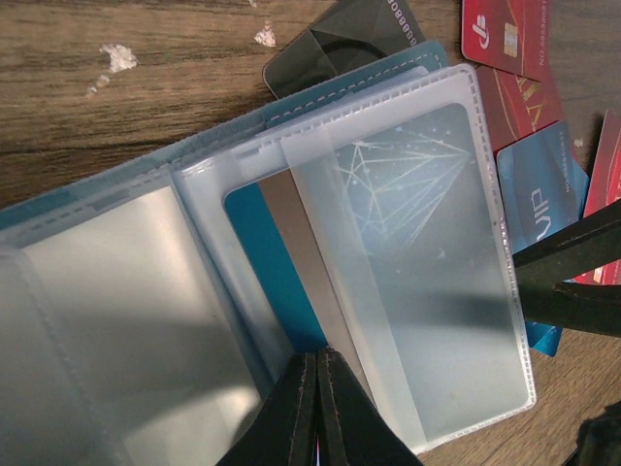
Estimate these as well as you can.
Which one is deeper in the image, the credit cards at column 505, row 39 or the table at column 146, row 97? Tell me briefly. Probably the credit cards.
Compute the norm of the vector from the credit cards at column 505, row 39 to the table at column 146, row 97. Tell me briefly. Estimated: 127 millimeters.
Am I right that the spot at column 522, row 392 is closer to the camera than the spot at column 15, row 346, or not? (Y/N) N
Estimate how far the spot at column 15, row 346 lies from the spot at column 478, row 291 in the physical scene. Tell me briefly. I get 96 millimeters.
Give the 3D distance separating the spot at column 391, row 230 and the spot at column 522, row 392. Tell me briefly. I get 64 millimeters.
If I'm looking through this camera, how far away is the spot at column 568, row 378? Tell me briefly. 186 millimeters from the camera.
